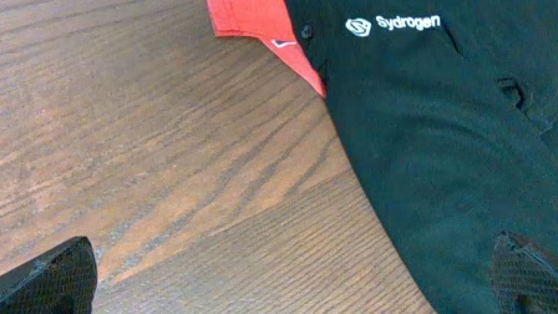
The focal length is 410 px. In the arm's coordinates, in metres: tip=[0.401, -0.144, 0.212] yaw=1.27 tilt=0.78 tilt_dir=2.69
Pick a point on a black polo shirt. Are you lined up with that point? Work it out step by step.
Black polo shirt: at (449, 46)
Where the gripper would land if it went straight down: (247, 267)
Error right in the image: about 0.168 m
Error up in the image: about 0.183 m
Image right, in the arm's axes = (cos(yaw), sin(yaw)) = (cos(1.27), sin(1.27)) = (0.296, 0.955)
Image up, in the arm's axes = (-sin(yaw), cos(yaw)) = (-0.955, 0.296)
Move = error right * image right + error up * image up = 0.168 * (0.296, 0.955) + 0.183 * (-0.955, 0.296) = (-0.125, 0.215) m
Target = tip + move = (0.401, -0.144) + (-0.125, 0.215) = (0.276, 0.071) m
Distance to move = sqrt((-0.125)^2 + 0.215^2) = 0.249 m
Lined up (within 0.02 m)? 0.249 >= 0.02, so no
